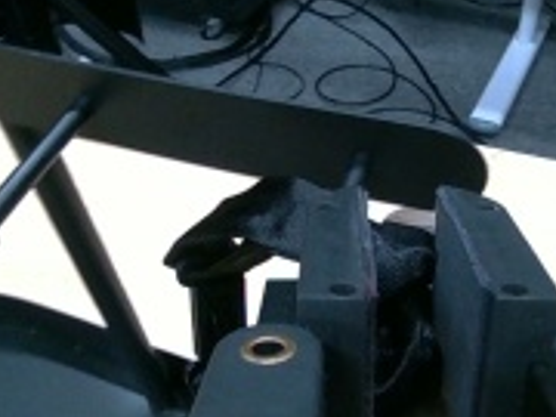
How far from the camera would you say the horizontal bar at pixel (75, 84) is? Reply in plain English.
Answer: The image puts the horizontal bar at pixel (75, 84) at a depth of 155 mm.
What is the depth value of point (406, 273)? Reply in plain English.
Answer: The distance between the camera and point (406, 273) comes out to 104 mm.
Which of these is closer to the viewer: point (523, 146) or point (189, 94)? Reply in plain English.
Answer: In this photo, of point (523, 146) and point (189, 94), the one closer to the camera is point (189, 94).
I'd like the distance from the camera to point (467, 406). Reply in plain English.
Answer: The camera sees point (467, 406) at a depth of 79 mm.
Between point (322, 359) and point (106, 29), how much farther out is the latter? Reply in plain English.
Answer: The extra depth of point (106, 29) over point (322, 359) is 1409 mm.
